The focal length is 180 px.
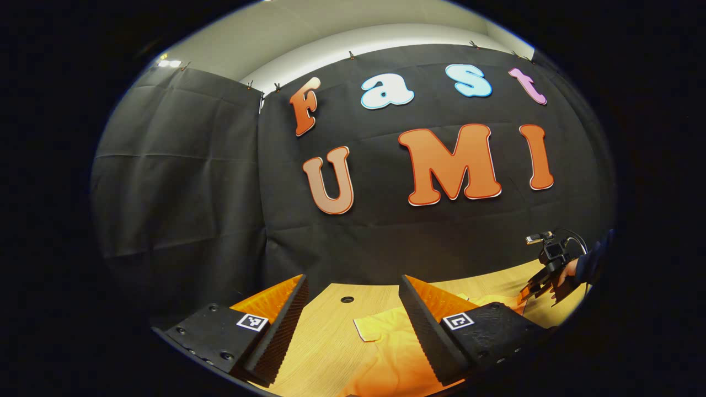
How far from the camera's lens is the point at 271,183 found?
870mm

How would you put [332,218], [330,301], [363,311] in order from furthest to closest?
[332,218]
[330,301]
[363,311]

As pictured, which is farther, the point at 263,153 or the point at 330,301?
the point at 263,153

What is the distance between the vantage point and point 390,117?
2.052ft

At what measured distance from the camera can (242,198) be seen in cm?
77.7

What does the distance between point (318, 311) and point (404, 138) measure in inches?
32.13

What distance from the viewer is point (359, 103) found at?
0.670 m

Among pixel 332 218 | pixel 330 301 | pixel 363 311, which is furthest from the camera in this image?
pixel 332 218

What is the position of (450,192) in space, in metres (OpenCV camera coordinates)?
(0.359, -0.041, 0.576)

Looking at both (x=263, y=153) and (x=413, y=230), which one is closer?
(x=413, y=230)

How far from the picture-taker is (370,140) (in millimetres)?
666

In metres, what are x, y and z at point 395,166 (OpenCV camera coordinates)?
(0.161, -0.157, 0.646)

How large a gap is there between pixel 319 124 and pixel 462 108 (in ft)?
2.161

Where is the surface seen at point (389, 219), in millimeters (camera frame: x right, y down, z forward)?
(145, 78, 683)

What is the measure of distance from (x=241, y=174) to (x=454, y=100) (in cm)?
107.7

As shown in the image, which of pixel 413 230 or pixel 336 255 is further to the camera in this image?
pixel 336 255

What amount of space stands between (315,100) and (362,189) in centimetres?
59.9

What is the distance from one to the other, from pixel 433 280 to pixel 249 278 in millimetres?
873

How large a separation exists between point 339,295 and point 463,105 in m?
1.044

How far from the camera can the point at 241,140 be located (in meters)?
0.795

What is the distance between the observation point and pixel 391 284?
71.9 cm

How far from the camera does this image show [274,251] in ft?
2.811

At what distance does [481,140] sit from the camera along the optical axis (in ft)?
1.631
